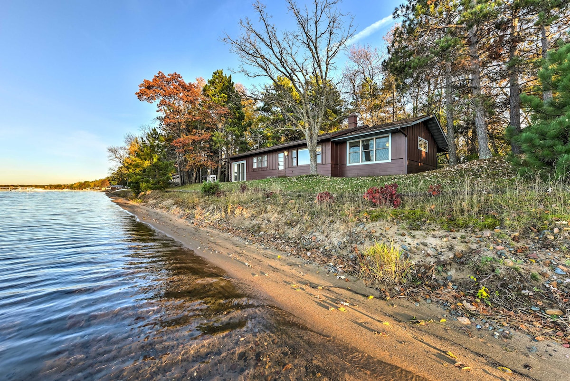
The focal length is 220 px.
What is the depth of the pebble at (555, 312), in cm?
258.8
